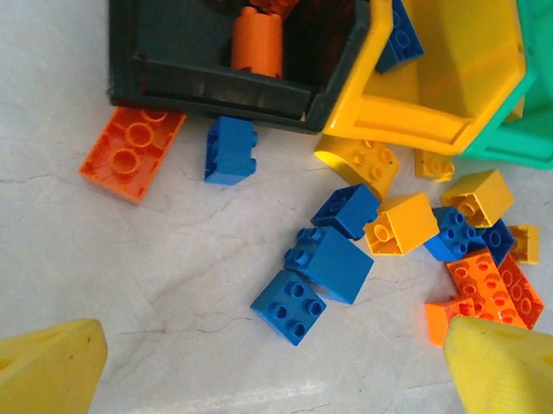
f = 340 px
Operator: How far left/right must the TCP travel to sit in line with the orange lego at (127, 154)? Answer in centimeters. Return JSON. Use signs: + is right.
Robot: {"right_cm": -7.4}
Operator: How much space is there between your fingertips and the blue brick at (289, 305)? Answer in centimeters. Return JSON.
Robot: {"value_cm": 11.0}
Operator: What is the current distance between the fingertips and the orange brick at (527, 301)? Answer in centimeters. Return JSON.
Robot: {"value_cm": 28.9}
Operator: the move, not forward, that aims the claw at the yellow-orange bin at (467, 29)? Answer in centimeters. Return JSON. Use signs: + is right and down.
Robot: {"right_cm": 14.1, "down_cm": -8.2}
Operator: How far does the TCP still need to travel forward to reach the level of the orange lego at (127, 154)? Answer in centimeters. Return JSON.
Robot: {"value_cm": 9.9}
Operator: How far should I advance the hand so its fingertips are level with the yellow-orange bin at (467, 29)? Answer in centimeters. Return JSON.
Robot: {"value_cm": 20.5}
